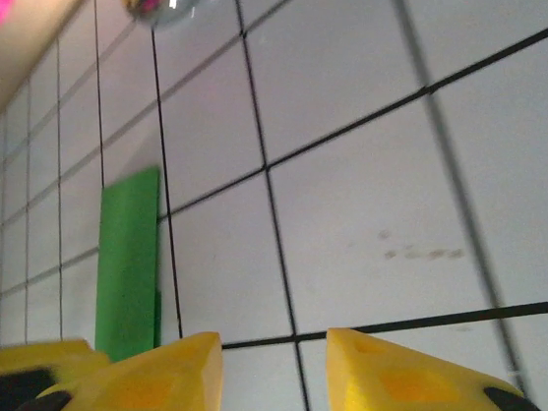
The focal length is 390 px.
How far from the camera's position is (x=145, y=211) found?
0.317 meters

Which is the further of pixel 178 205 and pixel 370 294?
pixel 178 205

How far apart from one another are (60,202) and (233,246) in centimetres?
28.4

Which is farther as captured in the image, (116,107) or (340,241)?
(116,107)

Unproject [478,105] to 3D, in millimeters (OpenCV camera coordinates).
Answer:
(86, -42, 165)

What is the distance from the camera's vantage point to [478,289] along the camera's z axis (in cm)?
15.7

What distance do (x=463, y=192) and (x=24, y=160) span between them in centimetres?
56.3

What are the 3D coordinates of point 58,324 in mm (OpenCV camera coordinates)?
(-226, 125, 398)

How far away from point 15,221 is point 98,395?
1.857ft

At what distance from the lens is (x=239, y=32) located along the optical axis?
10.56 inches

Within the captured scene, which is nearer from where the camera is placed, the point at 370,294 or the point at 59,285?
the point at 370,294

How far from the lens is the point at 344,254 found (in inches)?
7.74

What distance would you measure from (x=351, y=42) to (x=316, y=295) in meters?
0.136

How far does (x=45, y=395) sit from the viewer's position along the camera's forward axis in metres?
0.063

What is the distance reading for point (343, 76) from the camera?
0.209 metres

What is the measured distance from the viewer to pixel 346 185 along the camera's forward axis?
0.658 feet

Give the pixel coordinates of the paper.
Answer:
[129, 263]

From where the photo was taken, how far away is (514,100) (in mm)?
157
